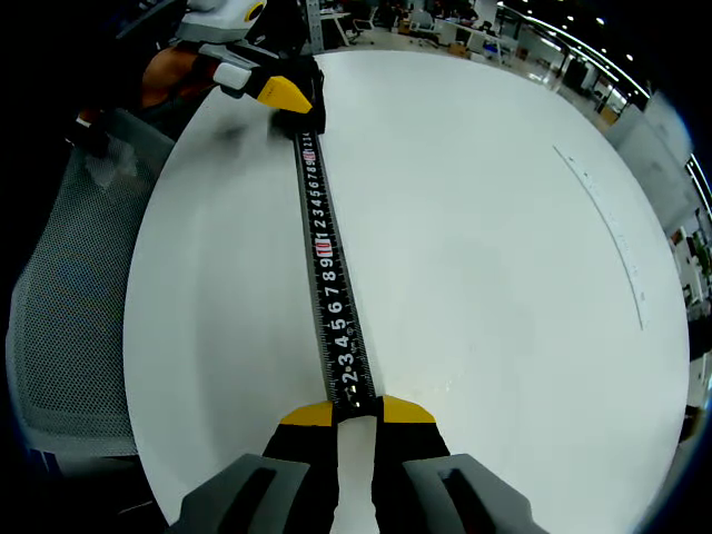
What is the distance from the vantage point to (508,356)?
0.13m

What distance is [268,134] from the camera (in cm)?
20.6

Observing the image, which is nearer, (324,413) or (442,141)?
(324,413)

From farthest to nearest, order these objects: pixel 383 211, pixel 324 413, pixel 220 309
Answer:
1. pixel 383 211
2. pixel 220 309
3. pixel 324 413

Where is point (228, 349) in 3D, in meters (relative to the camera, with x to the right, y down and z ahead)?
(-0.086, 0.046, 0.136)

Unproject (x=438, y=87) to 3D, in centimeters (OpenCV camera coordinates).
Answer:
(12.2, -29.4, 25.0)

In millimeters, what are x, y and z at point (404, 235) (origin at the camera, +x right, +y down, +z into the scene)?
(32, -33, 161)

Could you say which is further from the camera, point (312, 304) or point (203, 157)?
point (203, 157)

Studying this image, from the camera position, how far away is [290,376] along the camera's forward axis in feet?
0.43

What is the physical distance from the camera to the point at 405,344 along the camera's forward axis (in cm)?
13.7

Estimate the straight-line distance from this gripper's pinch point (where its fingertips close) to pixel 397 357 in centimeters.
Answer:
2.7

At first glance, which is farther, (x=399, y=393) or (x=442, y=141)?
(x=442, y=141)

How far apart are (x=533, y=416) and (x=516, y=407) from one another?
0.02 meters

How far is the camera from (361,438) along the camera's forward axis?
117 millimetres

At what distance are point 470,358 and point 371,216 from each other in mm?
120

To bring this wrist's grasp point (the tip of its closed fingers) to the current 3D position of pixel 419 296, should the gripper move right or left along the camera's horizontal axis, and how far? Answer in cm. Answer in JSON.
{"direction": "right", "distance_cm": 3.5}

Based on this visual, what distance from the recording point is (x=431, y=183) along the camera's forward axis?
0.585 ft

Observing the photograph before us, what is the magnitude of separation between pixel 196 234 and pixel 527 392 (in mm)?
291

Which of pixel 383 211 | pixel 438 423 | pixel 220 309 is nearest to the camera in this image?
pixel 438 423

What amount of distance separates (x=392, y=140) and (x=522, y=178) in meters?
0.14

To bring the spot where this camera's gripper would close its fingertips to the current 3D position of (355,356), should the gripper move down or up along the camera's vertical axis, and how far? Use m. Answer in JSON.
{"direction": "up", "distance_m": 0.025}

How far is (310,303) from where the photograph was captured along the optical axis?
0.475 feet

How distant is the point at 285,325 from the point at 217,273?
0.227 feet

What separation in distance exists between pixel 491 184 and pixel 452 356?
0.522ft

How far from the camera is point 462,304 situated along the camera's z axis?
145 millimetres

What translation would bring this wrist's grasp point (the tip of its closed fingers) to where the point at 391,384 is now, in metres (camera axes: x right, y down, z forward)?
(0.015, -0.001, 0.004)

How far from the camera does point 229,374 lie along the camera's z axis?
130mm
